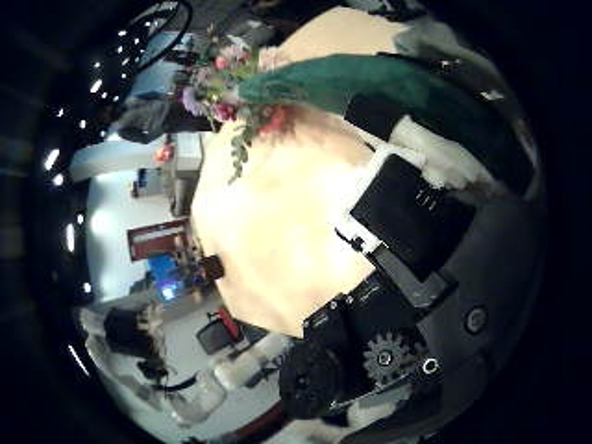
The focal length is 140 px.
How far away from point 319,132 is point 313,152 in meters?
0.04

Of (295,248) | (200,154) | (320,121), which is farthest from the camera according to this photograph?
(200,154)

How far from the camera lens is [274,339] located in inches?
17.61

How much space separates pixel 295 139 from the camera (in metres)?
0.25

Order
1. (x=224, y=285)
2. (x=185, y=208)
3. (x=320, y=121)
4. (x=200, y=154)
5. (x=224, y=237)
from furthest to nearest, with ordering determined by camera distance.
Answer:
1. (x=185, y=208)
2. (x=200, y=154)
3. (x=224, y=285)
4. (x=224, y=237)
5. (x=320, y=121)

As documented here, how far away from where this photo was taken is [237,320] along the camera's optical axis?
1.60 metres

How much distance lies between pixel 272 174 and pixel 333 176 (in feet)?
0.47

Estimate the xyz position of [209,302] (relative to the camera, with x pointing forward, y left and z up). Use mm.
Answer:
(2226, 1594, -1640)

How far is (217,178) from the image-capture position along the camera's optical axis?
0.48 metres

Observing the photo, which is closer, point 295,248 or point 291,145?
point 291,145

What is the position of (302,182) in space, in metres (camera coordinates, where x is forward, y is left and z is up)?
(0.257, -0.021, 0.069)

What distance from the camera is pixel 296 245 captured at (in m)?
0.29

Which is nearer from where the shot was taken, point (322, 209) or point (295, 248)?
point (322, 209)

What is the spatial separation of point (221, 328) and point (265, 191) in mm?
2474

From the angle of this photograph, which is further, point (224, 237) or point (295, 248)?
point (224, 237)

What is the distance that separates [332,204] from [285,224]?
0.12 metres

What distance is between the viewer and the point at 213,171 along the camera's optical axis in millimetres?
497

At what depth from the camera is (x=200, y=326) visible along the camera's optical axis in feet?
5.96

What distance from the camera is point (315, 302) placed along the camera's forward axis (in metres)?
0.28

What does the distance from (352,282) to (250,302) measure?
1.443ft

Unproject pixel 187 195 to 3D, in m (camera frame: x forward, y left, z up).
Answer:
(2.935, 2.566, 0.585)

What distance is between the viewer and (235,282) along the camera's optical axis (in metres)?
0.54

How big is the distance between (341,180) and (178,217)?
4.50m
